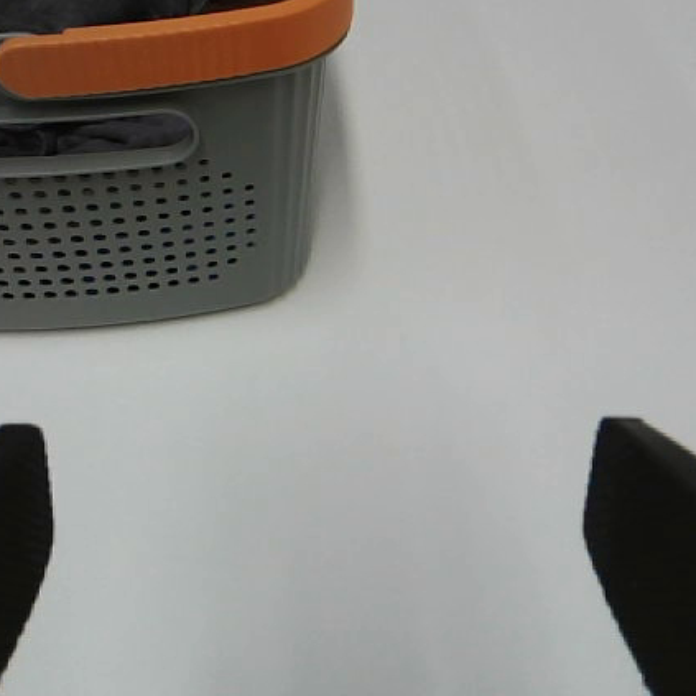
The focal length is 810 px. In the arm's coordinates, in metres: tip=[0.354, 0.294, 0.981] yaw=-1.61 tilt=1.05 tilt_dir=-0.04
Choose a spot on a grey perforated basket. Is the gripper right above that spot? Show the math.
Grey perforated basket: pixel (74, 236)
Spot straight below the gripper: below the picture
Error right in the picture ~ -0.111 m
Error up in the picture ~ 0.203 m
Picture right, in the arm's axes = (cos(yaw), sin(yaw)) = (cos(-1.61), sin(-1.61)) = (-0.039, -0.999)
Picture up, in the arm's axes = (-sin(yaw), cos(yaw)) = (0.999, -0.039)
Move = error right * picture right + error up * picture up = -0.111 * (-0.039, -0.999) + 0.203 * (0.999, -0.039) = (0.207, 0.103) m
Goal = tip + move = (0.354, 0.294) + (0.207, 0.103) = (0.561, 0.397) m
Length of the move = sqrt(0.207**2 + 0.103**2) = 0.231 m
Lined up (within 0.02 m)? 0.231 >= 0.02, so no
